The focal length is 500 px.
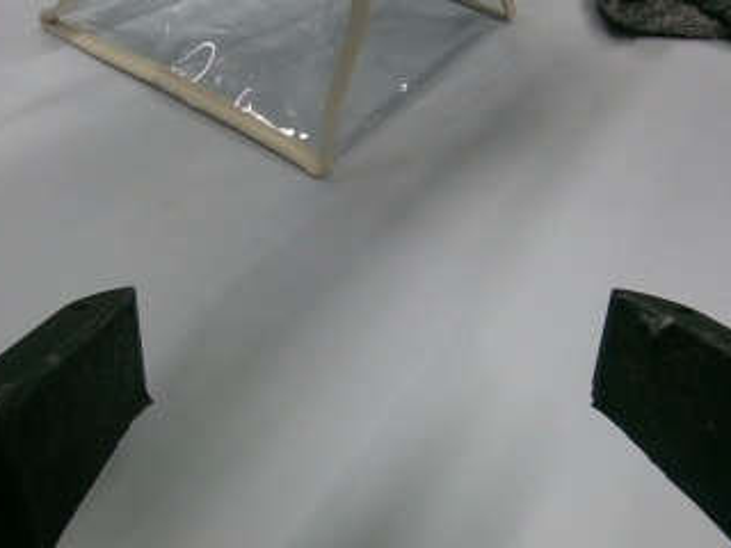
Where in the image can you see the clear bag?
(298,69)

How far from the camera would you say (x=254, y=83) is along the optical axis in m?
0.279

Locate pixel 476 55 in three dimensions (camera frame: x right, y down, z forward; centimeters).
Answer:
(7.4, -14.7, 34.0)

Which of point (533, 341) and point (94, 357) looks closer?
point (94, 357)

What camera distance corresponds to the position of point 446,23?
0.360 metres

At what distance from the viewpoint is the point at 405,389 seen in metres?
0.182

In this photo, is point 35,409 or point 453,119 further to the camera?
point 453,119

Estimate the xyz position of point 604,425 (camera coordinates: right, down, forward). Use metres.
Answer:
(0.087, 0.056, 0.189)

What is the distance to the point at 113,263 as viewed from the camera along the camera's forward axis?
0.624ft

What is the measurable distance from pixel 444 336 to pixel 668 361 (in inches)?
5.16

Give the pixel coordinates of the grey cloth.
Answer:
[697, 19]

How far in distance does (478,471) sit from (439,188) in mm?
137

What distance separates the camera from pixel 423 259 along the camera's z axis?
222 millimetres

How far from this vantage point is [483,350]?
0.199 meters

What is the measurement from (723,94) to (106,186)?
15.83 inches

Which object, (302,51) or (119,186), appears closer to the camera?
(119,186)

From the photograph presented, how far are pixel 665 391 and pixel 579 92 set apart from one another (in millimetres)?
311

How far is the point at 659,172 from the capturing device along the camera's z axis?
0.294m

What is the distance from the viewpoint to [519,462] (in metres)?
0.174
